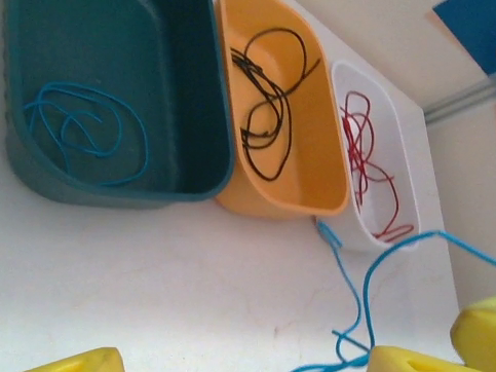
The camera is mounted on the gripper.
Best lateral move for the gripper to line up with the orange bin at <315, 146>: right.
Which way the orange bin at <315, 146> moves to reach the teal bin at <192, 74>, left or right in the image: left.
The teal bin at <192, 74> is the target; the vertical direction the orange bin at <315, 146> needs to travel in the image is up.
